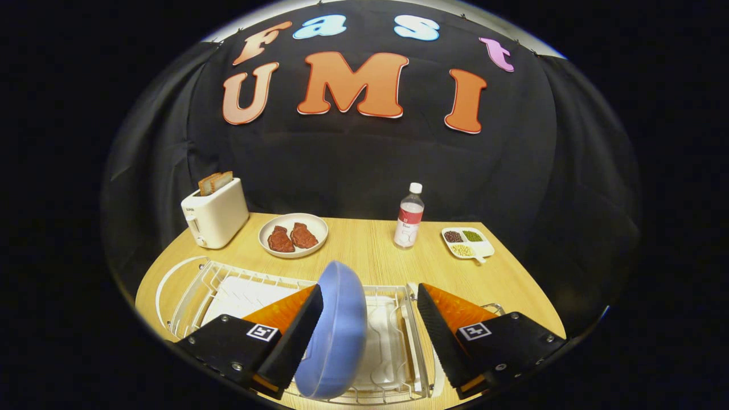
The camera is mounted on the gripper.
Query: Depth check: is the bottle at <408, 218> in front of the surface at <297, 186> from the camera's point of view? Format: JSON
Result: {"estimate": true}
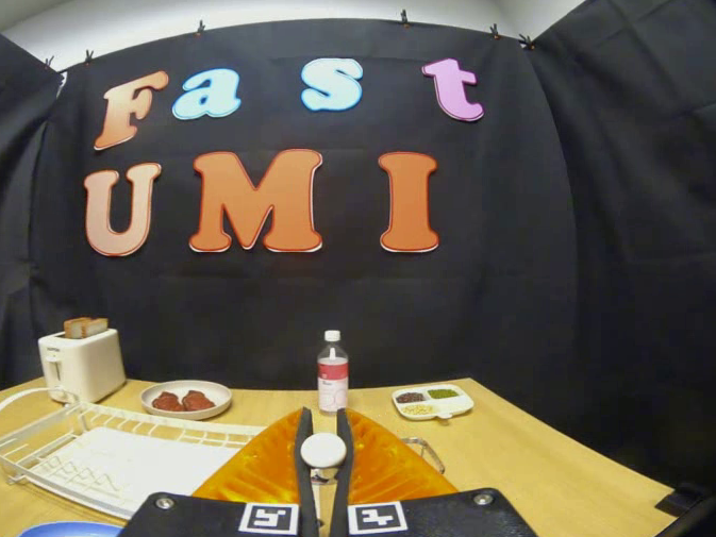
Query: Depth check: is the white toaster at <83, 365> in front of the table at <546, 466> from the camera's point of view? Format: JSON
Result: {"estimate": false}
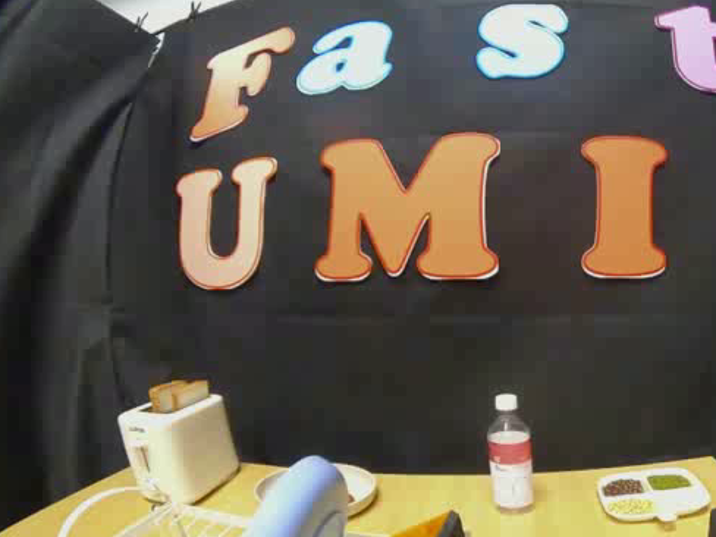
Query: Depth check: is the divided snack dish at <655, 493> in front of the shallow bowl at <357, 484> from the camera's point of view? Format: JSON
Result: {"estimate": true}
